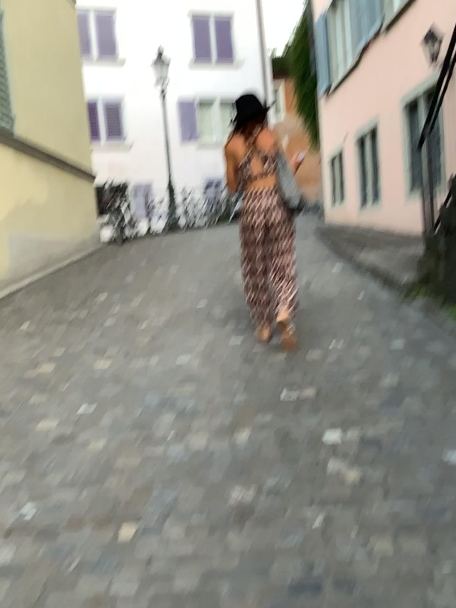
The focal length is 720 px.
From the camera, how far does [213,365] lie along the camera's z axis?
14.7ft

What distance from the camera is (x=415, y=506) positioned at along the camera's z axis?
8.66 feet

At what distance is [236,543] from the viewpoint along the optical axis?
243 cm

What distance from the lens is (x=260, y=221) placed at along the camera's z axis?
479 cm

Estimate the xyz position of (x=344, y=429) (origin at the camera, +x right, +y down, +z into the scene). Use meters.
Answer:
(0.54, 0.58, 3.38)

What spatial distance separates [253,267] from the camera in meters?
4.84

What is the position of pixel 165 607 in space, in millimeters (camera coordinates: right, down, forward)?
(-180, 883, 2090)

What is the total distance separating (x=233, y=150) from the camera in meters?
4.75

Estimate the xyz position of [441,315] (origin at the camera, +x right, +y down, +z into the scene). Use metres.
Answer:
(1.43, 0.07, 4.89)

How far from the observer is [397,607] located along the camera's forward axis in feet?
6.82

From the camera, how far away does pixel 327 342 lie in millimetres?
4593

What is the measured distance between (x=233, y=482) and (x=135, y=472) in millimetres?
418

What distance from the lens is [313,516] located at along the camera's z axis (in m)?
2.59

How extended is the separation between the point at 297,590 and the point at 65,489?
43.4 inches
